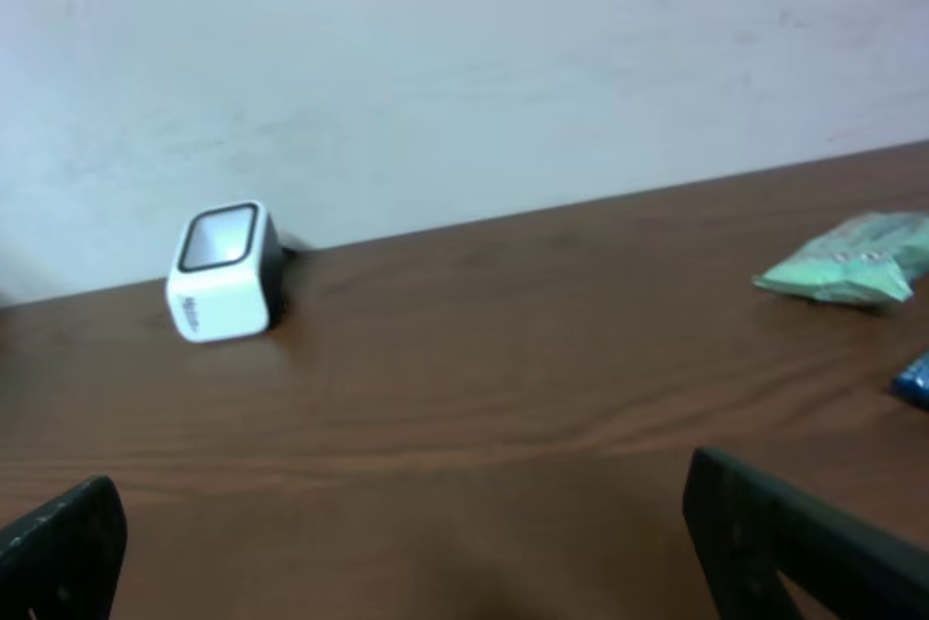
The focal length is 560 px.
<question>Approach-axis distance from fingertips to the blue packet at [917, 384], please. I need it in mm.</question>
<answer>165</answer>
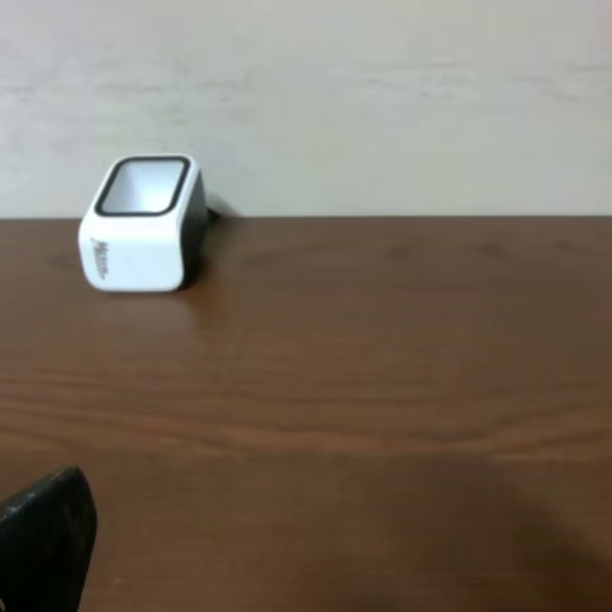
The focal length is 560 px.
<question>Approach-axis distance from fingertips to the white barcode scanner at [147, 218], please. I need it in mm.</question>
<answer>363</answer>
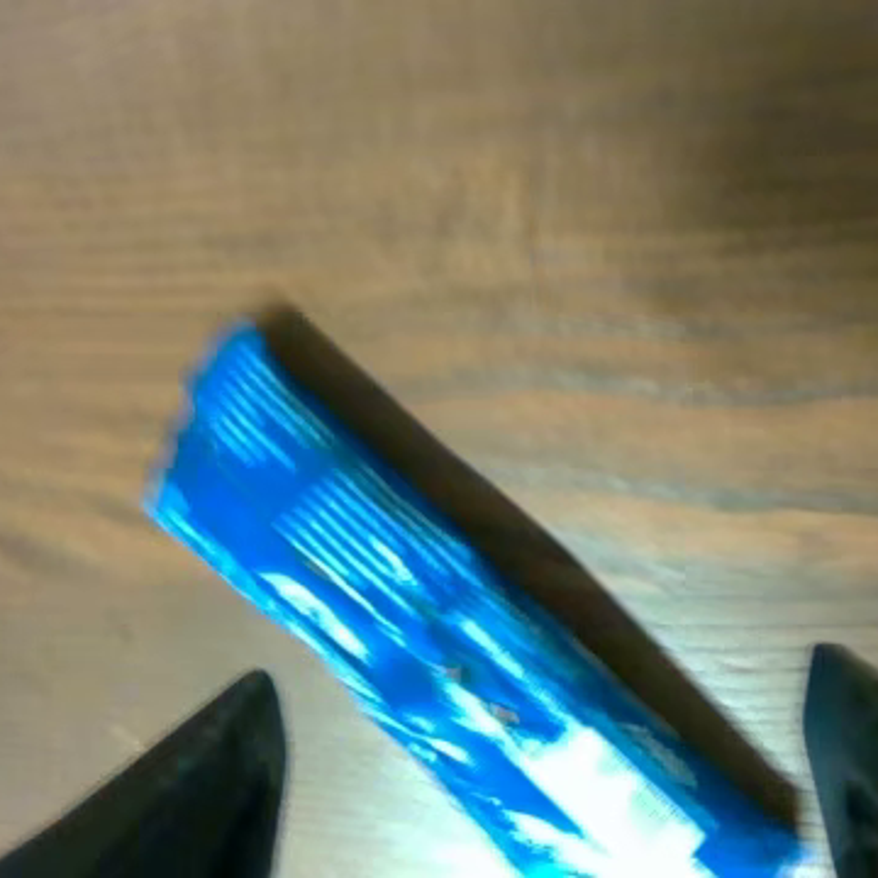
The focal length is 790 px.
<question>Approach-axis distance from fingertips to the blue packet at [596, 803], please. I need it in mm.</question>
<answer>60</answer>
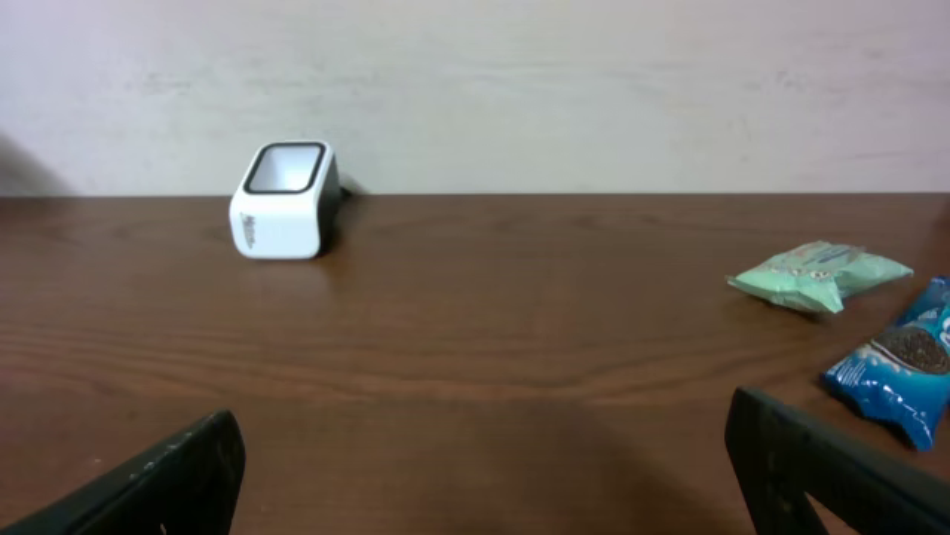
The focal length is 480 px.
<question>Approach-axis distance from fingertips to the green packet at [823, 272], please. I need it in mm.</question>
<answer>264</answer>
